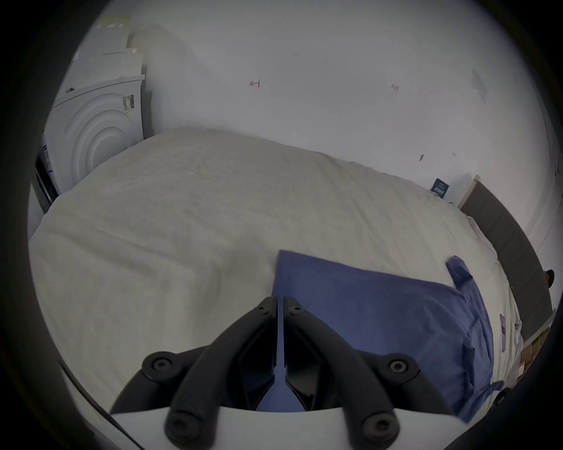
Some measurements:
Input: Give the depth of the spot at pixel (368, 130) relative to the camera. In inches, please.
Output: 26.2
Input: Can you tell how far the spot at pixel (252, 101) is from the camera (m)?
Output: 0.632
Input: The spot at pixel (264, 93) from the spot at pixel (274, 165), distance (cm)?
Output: 45.5
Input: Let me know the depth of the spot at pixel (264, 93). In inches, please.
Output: 23.9
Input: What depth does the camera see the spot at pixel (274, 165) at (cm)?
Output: 47.1
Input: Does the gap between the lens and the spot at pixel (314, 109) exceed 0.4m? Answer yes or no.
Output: Yes
